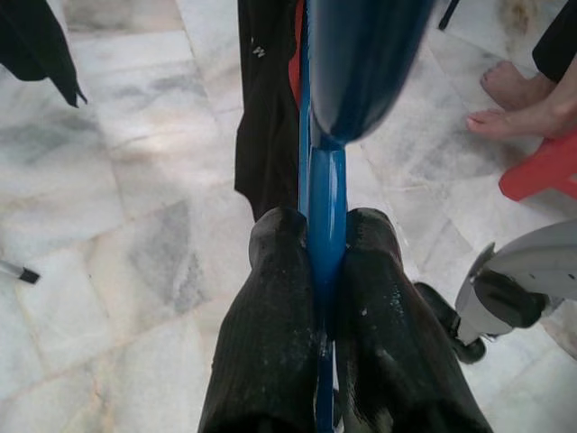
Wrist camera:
**I need to know if pixel (x=44, y=153) is closer than 40 cm to the camera.**
no

**I need to know if the blue bar seen at (x=326, y=198) is closer than 4 cm to the camera.**
no

**I need to know if pixel (x=535, y=205) is closer than 200 cm to the camera.**
yes

**I need to know if pixel (x=340, y=302) is closer than 10 cm to the camera.**
yes

**I need to know if pixel (x=510, y=95) is closer than 60 cm to the camera.**
no

**I need to know if pixel (x=444, y=121) is closer than 200 cm to the camera.**
yes

